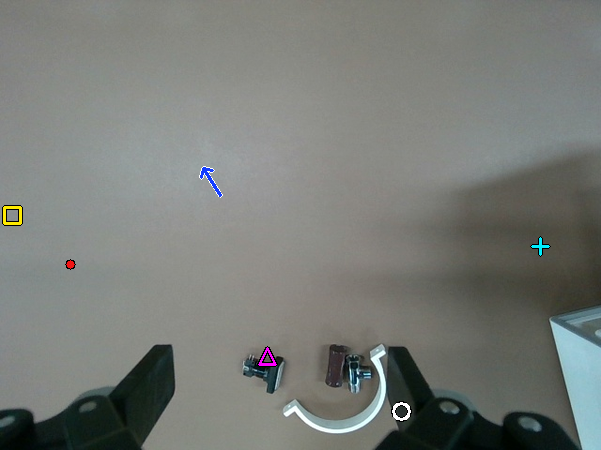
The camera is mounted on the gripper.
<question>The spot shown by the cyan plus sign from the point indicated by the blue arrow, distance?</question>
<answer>552 mm</answer>
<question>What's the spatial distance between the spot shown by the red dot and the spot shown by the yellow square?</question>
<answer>127 mm</answer>
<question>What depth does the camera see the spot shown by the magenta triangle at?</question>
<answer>612 mm</answer>
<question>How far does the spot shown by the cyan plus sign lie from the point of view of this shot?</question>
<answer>571 mm</answer>
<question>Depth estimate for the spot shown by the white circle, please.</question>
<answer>125 mm</answer>
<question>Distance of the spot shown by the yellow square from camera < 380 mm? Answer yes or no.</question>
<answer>no</answer>
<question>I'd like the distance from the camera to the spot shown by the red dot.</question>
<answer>617 mm</answer>
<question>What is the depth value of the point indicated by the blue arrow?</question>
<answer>589 mm</answer>
